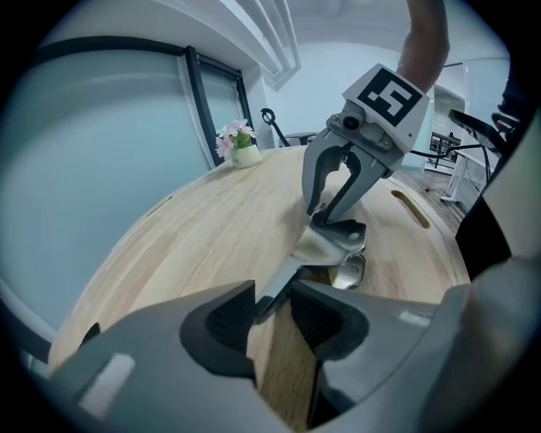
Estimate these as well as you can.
**Question:** Please tell me the depth of pixel (207, 141) as seen from the camera. I need it in metres.
**Answer:** about 0.920 meters

**Question:** distance from camera to pixel (173, 273) in metres?
**Answer:** about 0.139 meters

**Question:** I want the depth gap: how far behind pixel (205, 265) is pixel (234, 123) in metres?
**Answer:** about 0.226 meters

**Question:** For this image, is pixel (336, 138) less than 0.057 meters away from the camera? (Y/N)
**Answer:** N

**Question:** From the camera, how far is pixel (284, 227) in metres?
**Answer:** about 0.177 meters

**Question:** Calculate the distance from pixel (182, 133) to pixel (234, 123). I need it in metres.
**Answer:** about 0.697 meters

